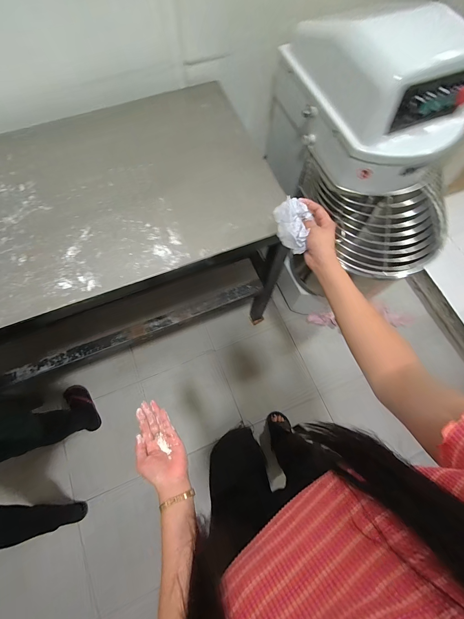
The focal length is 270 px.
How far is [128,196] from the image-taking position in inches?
27.50

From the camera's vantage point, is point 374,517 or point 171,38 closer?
point 374,517

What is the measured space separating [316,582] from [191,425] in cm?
115.9

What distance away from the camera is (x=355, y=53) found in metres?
0.595

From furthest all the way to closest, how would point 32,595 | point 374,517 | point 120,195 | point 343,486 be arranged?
point 32,595 → point 120,195 → point 343,486 → point 374,517

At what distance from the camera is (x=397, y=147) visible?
2.350ft

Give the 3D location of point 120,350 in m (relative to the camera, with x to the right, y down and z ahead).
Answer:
(-0.556, 0.206, 1.323)

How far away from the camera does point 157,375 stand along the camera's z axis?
1.303 m

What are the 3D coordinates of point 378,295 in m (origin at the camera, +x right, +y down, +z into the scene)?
(0.794, -0.074, 1.437)

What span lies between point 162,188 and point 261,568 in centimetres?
77.0

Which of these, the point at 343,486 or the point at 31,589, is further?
the point at 31,589

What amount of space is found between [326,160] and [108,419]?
4.441 ft

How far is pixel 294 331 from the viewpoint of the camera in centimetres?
140.1

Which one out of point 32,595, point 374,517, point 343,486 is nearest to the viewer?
point 374,517

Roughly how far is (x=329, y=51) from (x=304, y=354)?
3.776 ft

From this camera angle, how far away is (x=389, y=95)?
1.925 feet

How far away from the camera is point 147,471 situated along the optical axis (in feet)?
1.432

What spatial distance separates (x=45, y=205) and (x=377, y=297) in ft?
4.895

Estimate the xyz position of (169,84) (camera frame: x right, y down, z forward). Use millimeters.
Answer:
(-200, -725, 853)

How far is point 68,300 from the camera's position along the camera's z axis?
0.596m

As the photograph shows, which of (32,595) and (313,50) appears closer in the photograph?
(313,50)

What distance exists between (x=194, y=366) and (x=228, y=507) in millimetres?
718

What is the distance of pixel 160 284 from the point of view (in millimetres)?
946
